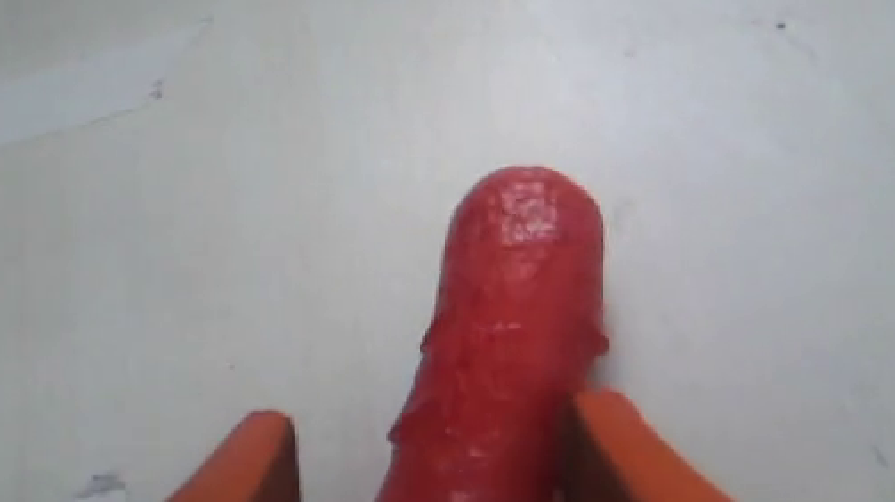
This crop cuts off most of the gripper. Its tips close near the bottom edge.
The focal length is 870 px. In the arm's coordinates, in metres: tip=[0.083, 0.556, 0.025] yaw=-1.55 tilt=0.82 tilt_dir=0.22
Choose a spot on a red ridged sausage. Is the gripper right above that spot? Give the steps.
Red ridged sausage: at (484, 433)
Where the gripper would land: (440, 479)
Gap right in the picture: about 0.006 m
Gap up in the picture: about 0.005 m
Picture right, in the arm's axes = (cos(yaw), sin(yaw)) = (cos(-1.55), sin(-1.55)) = (0.021, -1.000)
Picture up, in the arm's axes = (-sin(yaw), cos(yaw)) = (1.000, 0.021)
Move = gap right * picture right + gap up * picture up = 0.006 * (0.021, -1.000) + 0.005 * (1.000, 0.021) = (0.005, -0.006) m
Target = tip + move = (0.083, 0.556) + (0.005, -0.006) = (0.088, 0.550) m
Length of the move = sqrt(0.005^2 + (-0.006)^2) = 0.008 m
Lined up (within 0.02 m)? 0.008 < 0.02, so yes
